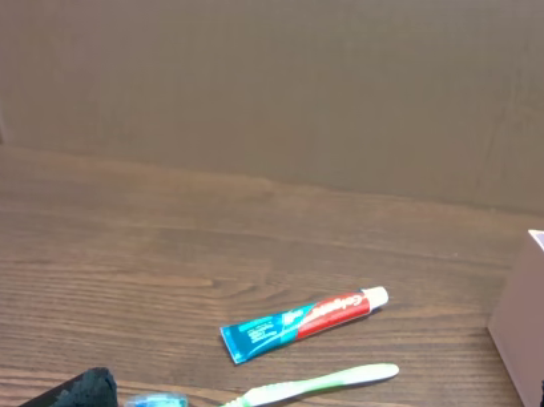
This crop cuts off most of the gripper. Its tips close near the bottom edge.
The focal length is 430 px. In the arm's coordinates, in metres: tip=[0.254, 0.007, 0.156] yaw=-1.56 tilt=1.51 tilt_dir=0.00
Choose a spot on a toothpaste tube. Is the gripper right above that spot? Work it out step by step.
Toothpaste tube: at (269, 331)
Going straight down, the gripper lands: below the image
Error right in the image ~ -0.023 m
Error up in the image ~ 0.186 m
Image right, in the arm's axes = (cos(yaw), sin(yaw)) = (cos(-1.56), sin(-1.56)) = (0.011, -1.000)
Image up, in the arm's axes = (-sin(yaw), cos(yaw)) = (1.000, 0.011)
Move = error right * image right + error up * image up = -0.023 * (0.011, -1.000) + 0.186 * (1.000, 0.011) = (0.186, 0.025) m
New position = tip + move = (0.254, 0.007) + (0.186, 0.025) = (0.440, 0.032) m
Length of the move = sqrt(0.186**2 + 0.025**2) = 0.188 m
Lined up (within 0.02 m)? 0.188 >= 0.02, so no
